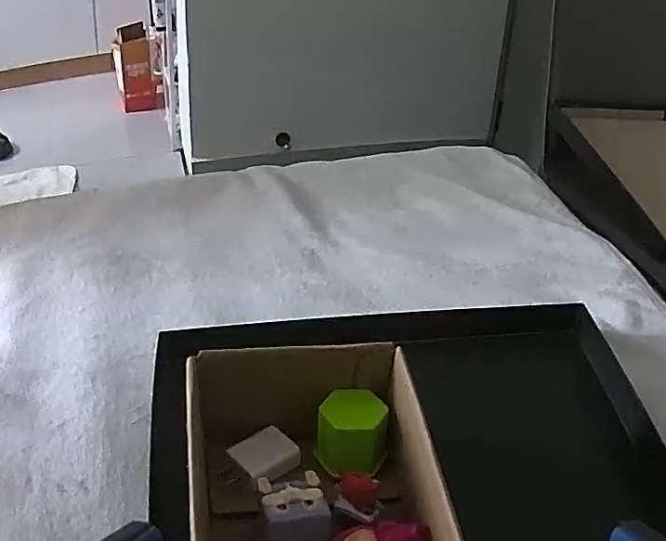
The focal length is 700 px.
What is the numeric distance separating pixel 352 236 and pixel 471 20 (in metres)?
1.256

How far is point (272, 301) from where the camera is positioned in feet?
2.245

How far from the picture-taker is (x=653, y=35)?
102.8 cm

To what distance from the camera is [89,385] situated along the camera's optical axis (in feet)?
1.855

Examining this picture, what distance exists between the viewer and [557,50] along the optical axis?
0.991m

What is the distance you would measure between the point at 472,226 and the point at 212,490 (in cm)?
47.0

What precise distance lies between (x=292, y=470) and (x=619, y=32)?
2.950 feet

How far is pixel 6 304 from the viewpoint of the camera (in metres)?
0.675

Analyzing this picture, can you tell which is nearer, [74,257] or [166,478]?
[166,478]

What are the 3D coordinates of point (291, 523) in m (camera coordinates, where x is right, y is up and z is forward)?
(-0.027, -0.154, 0.403)

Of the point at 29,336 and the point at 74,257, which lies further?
the point at 74,257

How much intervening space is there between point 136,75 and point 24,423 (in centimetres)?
191.2

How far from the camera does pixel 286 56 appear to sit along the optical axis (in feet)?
5.679

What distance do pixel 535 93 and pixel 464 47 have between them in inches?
9.34

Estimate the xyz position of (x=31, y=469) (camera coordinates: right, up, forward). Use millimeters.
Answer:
(-235, -145, 481)

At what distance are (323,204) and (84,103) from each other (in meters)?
1.877

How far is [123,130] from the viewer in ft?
7.160

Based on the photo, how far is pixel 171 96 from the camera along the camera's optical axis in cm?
199.8

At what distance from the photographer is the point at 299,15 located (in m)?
1.679

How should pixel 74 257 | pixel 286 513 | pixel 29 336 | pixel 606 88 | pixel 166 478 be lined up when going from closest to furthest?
pixel 286 513 < pixel 166 478 < pixel 29 336 < pixel 74 257 < pixel 606 88

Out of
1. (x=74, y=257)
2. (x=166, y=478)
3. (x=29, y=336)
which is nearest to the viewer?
(x=166, y=478)

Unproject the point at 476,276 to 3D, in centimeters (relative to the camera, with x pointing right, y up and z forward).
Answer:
(15.1, -0.6, 71.9)

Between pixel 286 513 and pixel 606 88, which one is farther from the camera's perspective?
pixel 606 88
